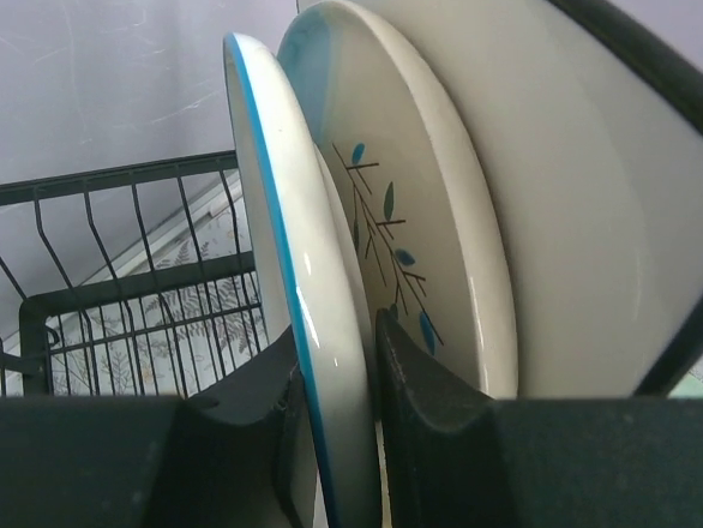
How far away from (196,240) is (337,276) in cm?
38.7

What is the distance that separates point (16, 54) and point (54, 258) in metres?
0.206

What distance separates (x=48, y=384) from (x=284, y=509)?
404 mm

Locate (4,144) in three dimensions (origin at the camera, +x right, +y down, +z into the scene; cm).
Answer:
(-20.2, -6.9, 27.0)

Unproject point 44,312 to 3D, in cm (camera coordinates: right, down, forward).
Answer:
(-26.1, 4.1, 39.7)

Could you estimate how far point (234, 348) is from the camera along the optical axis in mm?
463

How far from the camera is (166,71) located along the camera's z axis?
1.074 feet

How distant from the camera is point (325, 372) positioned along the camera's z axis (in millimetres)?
100

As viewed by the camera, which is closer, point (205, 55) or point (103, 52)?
point (103, 52)

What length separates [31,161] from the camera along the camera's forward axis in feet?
0.973

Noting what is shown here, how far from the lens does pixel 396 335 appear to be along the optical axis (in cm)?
11.4

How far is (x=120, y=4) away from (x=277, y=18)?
15.2 cm

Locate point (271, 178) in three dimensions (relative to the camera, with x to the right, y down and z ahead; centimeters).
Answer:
(-1.8, -1.9, 10.5)

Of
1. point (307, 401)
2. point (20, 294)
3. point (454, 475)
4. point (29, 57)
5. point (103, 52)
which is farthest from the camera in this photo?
point (20, 294)

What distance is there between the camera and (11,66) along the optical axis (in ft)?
0.776

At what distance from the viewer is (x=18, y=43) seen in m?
0.229

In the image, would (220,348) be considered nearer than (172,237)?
Yes

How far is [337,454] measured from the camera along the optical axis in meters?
0.101

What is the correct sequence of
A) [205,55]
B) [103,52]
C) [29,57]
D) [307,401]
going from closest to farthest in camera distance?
1. [307,401]
2. [29,57]
3. [103,52]
4. [205,55]

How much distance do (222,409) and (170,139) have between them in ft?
1.242

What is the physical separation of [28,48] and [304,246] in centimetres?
23.0

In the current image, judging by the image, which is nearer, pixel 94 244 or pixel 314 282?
pixel 314 282

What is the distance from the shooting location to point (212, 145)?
1.519ft
